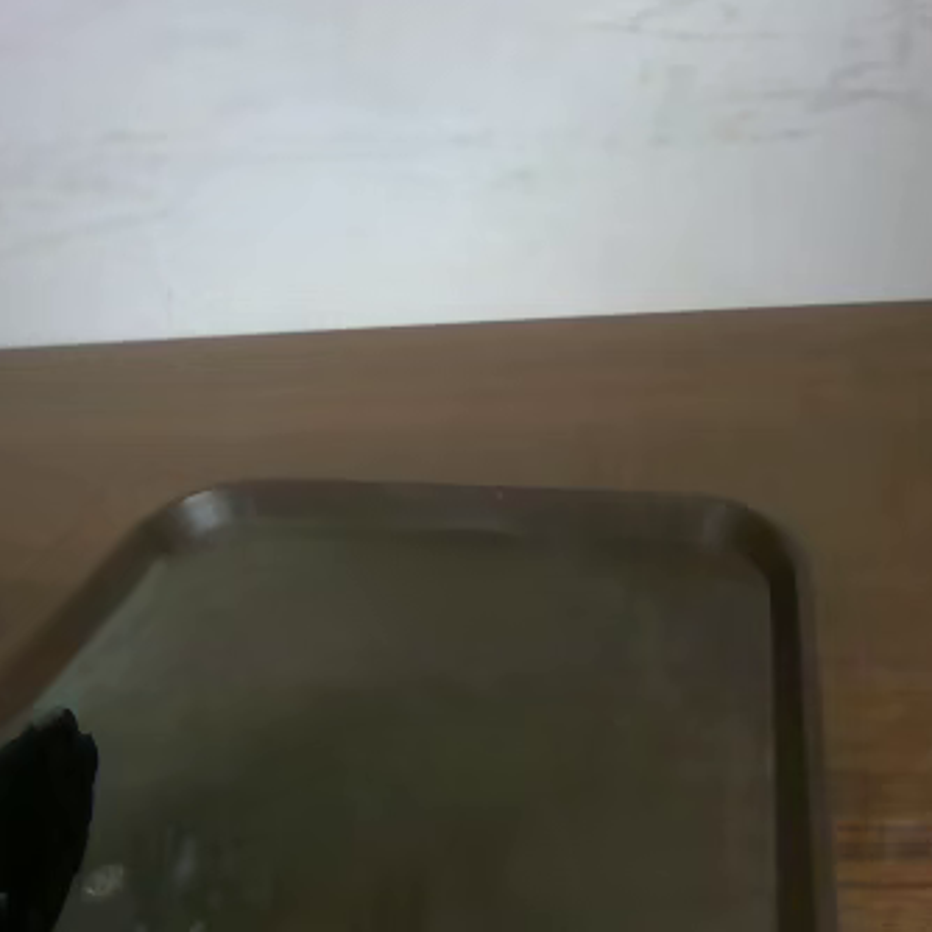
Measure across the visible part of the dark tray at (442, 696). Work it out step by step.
Actual size ~ 27.5 cm
Edge pixels: (71, 707), (816, 707)
Size in pixels = 816 - 71 = 745 px
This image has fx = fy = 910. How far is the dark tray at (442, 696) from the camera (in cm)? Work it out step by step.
Depth = focal length * actual size / size in pixels = 910 * 27.5 / 745 = 33.6 cm
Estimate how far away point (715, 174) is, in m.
0.578
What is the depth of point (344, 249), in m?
0.627
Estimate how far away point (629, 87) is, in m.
0.557
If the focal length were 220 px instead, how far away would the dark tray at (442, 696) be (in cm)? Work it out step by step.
Depth = focal length * actual size / size in pixels = 220 * 27.5 / 745 = 8.1 cm
